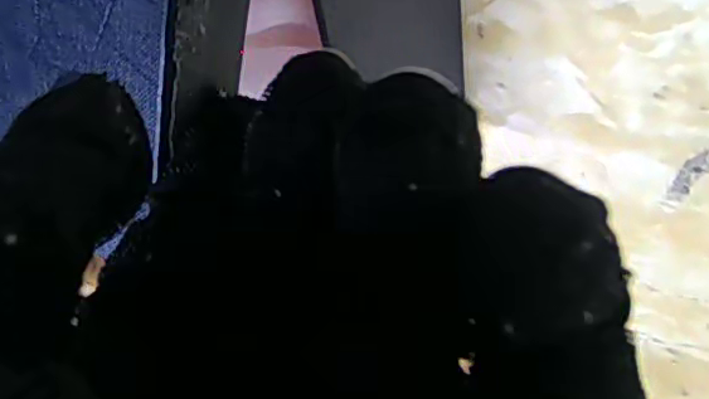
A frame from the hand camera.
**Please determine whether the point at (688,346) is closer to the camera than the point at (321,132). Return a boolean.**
False

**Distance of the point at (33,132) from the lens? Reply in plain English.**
The z-distance from the camera to the point at (33,132) is 8.4 centimeters.

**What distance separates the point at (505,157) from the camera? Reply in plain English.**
The distance from the camera to the point at (505,157) is 30.2 centimeters.

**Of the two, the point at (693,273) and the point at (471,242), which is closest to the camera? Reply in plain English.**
Out of the point at (693,273) and the point at (471,242), closest to the camera is the point at (471,242).

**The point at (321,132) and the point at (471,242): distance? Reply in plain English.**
The point at (321,132) and the point at (471,242) sit about 2.7 centimeters from each other.

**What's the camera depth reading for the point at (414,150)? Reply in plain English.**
Judging by eye, the point at (414,150) is 9.9 centimeters from the camera.

